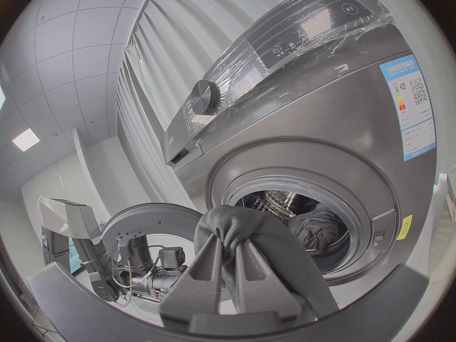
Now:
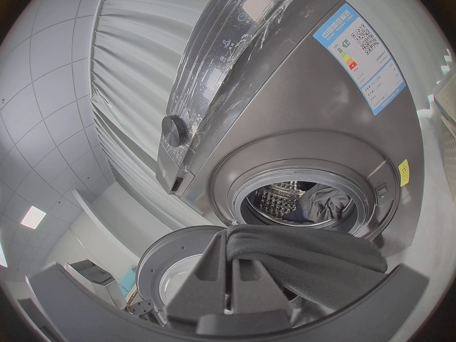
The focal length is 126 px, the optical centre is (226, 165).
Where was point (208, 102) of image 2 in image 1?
[257, 80]
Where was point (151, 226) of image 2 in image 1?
[133, 191]
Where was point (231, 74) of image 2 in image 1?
[295, 62]
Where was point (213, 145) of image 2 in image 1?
[239, 127]
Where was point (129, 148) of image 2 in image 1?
[142, 109]
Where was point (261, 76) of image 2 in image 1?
[321, 78]
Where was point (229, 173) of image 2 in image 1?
[241, 164]
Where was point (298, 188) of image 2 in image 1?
[290, 209]
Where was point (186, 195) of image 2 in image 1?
[182, 172]
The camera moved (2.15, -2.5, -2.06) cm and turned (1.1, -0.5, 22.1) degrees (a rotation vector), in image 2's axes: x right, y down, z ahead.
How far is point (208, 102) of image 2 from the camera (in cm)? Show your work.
Same point in image 1: (257, 80)
Lens distortion: too large to triangulate
Depth by eye ~ 15.7 cm
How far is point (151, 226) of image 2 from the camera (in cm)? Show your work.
Same point in image 1: (133, 191)
Lens distortion: too large to triangulate
Depth by eye ~ 322.6 cm
